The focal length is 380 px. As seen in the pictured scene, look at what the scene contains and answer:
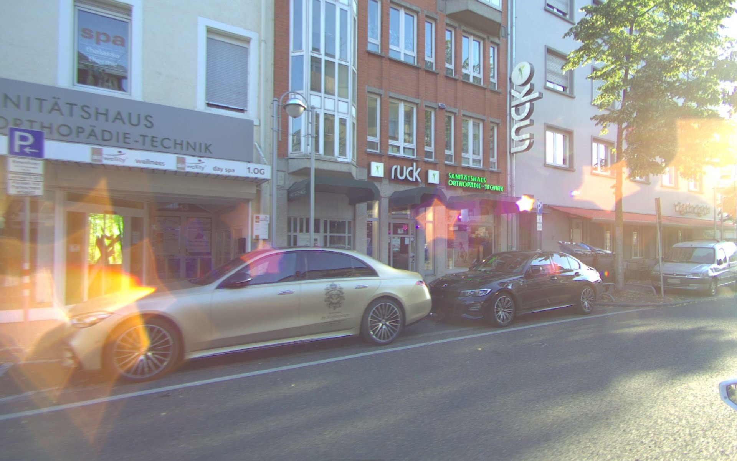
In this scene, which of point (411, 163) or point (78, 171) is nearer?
point (78, 171)

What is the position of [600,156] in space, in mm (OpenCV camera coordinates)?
(11161, -3606, 18440)

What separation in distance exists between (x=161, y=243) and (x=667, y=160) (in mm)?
15634

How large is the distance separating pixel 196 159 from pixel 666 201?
79.7 ft

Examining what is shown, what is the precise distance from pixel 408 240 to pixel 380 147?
3000 millimetres

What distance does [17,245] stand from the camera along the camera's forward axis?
10940 mm

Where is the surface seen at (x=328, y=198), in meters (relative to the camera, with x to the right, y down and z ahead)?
(-1.18, -0.94, 10.49)

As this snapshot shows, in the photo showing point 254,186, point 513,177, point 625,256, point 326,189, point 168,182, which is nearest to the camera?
point 168,182

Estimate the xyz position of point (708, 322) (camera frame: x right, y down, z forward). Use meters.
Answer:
(6.37, 1.62, 7.14)

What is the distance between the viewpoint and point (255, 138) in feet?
30.8

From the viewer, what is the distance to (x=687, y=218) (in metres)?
19.6

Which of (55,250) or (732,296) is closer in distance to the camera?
(55,250)

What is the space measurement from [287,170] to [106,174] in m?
3.84

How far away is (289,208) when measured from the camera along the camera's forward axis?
989 cm

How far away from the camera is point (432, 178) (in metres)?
12.1

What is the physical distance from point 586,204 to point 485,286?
40.7 feet

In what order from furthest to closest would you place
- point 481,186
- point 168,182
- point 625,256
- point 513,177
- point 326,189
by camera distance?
1. point 625,256
2. point 513,177
3. point 481,186
4. point 326,189
5. point 168,182

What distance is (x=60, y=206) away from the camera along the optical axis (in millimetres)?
7461

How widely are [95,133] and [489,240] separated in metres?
11.9

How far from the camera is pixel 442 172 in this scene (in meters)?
12.5

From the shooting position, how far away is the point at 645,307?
30.1ft

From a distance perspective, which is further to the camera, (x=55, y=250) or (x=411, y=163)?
(x=411, y=163)

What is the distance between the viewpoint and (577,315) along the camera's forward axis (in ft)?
26.3
